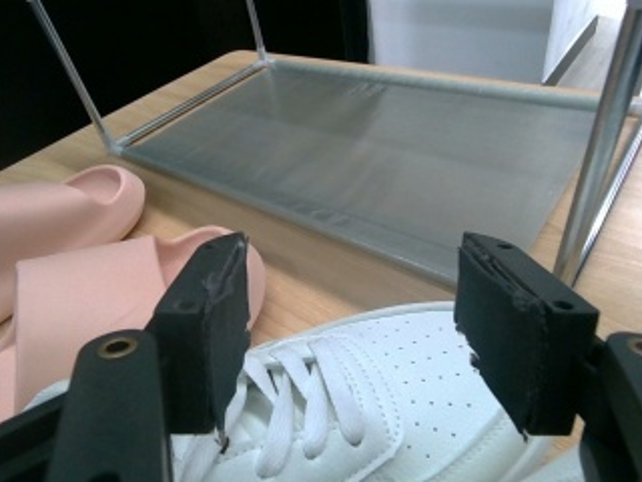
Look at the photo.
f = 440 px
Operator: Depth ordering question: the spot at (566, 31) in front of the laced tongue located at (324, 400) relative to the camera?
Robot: No
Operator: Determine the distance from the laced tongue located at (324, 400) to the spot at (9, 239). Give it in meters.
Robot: 0.274 m
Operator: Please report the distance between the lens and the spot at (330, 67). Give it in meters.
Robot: 0.571 m
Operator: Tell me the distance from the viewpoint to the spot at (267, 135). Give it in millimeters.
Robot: 462 mm
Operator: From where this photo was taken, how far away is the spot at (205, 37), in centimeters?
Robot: 135.5 cm
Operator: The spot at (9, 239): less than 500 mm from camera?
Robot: Yes
